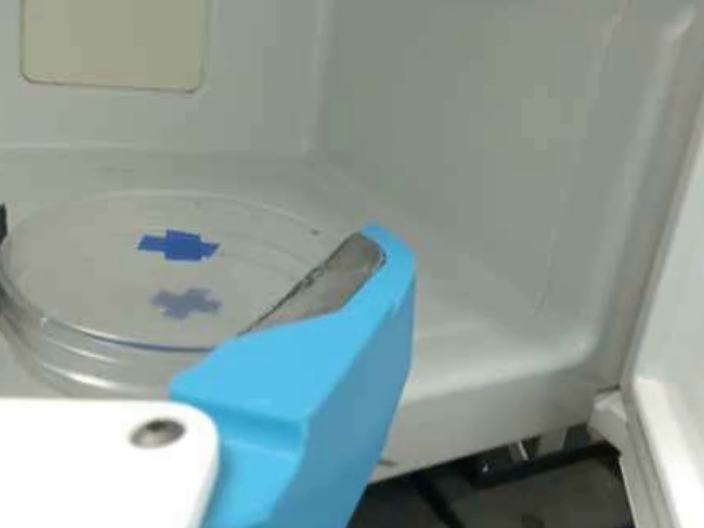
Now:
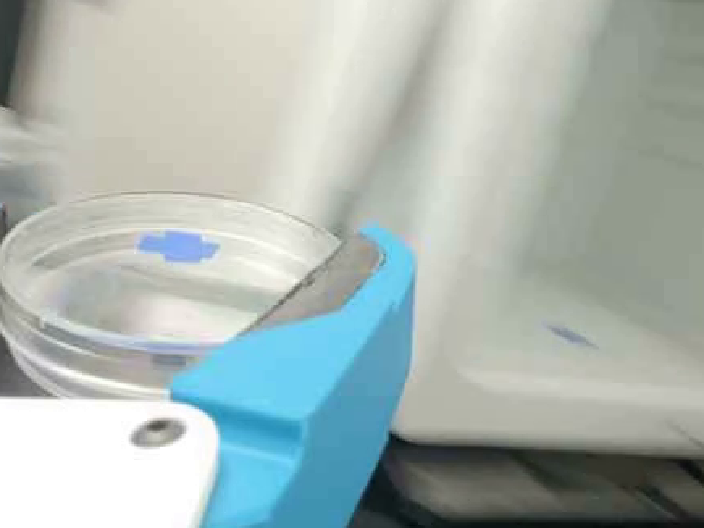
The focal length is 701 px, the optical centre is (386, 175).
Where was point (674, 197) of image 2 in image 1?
[401, 46]
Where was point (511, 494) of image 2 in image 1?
out of view
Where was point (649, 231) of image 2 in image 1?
[379, 101]
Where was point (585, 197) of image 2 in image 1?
[303, 65]
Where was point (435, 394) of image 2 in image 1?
out of view
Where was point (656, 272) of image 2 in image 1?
[389, 159]
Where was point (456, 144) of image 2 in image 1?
out of view
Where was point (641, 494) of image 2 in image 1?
out of view
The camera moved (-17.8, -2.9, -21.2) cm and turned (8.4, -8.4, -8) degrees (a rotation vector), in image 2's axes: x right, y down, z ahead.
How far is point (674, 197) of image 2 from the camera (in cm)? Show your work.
Same point in image 1: (401, 46)
Lens distortion: small
With the camera's turn undone = (401, 46) rotated by (-8.4, 8.4, 8) degrees = (514, 159)
Shift in x = 514 - 674 = -160 px
Pixels from centre = 514 - 386 = 128 px
Depth = (focal length * move right - pixels from centre * move ahead) / shift = (701 * (-17.8) - 128 * (-21.2)) / (-160) = (-12477.8 - (-2713.6)) / (-160) = -9764.2 / (-160) = 61.0 cm
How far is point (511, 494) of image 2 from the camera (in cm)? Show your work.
Same point in image 1: out of view, so can't triangulate
Depth by eye ~ 36.1 cm
